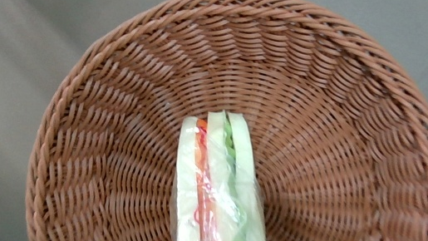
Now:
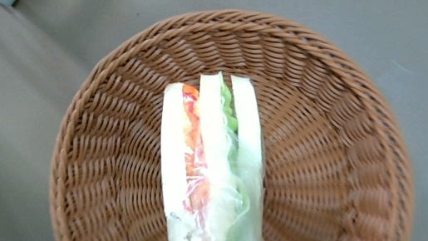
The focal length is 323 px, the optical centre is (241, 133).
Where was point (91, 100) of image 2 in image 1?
[82, 88]
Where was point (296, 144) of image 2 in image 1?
[317, 154]
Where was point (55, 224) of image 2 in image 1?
[30, 232]
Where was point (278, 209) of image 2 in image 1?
[292, 228]
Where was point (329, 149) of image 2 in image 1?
[355, 162]
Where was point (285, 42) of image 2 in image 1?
[317, 35]
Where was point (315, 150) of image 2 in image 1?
[339, 163]
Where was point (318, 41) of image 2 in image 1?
[357, 35]
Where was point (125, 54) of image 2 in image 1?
[125, 36]
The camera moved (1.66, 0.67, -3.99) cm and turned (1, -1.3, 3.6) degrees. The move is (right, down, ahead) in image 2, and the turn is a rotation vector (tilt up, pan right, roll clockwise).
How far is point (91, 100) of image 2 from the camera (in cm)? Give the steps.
Same point in image 1: (82, 88)
Lens distortion: small
Corrected for the turn = (82, 88) rotated by (-1, 1.3, -3.6) degrees = (89, 104)
Shift in y = 104 − 100 = 4 px, too small to triangulate
Depth ≈ 27.3 cm
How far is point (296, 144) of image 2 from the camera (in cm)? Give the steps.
Same point in image 1: (317, 154)
Lens distortion: small
Corrected for the turn = (317, 154) rotated by (-1, 1.3, -3.6) degrees = (326, 155)
Shift in x = 326 − 296 = 30 px
Pixels from centre = 326 − 241 = 85 px
Depth = (focal length × move right − pixels from centre × move ahead) / shift = (323 × 1.66 − 85 × (-3.99)) / 30 = (536.18 − (-339.15)) / 30 = 875.33 / 30 = 29.2 cm
